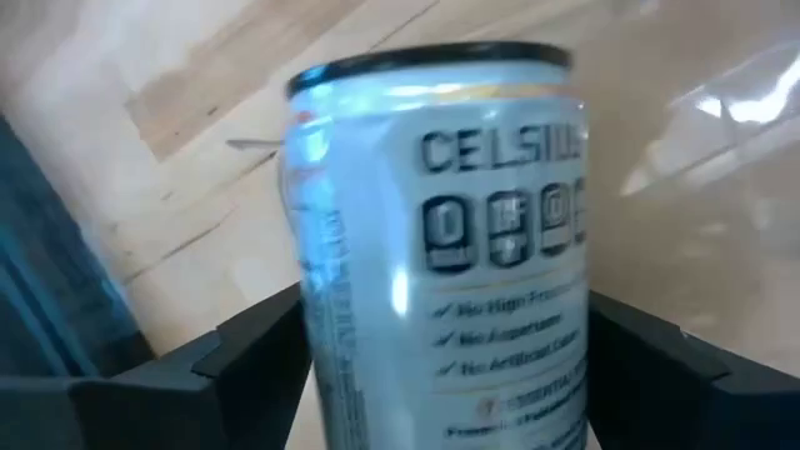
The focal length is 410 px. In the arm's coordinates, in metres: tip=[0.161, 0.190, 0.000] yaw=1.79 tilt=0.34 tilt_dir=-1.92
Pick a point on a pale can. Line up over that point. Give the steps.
Pale can: pixel (438, 264)
Where the gripper would land: (440, 299)
Gap right in the image ≈ 0.009 m
Gap up in the image ≈ 0.023 m
Image right, in the arm's axes = (cos(yaw), sin(yaw)) = (cos(1.79), sin(1.79)) = (-0.217, 0.976)
Image up, in the arm's axes = (-sin(yaw), cos(yaw)) = (-0.976, -0.217)
Move = gap right × image right + gap up × image up = 0.009 × (-0.217, 0.976) + 0.023 × (-0.976, -0.217) = (-0.024, 0.004) m
Goal = tip + move = (0.161, 0.190) + (-0.024, 0.004) = (0.137, 0.194) m
Length of the move = √((-0.024)² + 0.004²) = 0.024 m
Lined up already (within 0.02 m)? 0.024 ≥ 0.02, so no
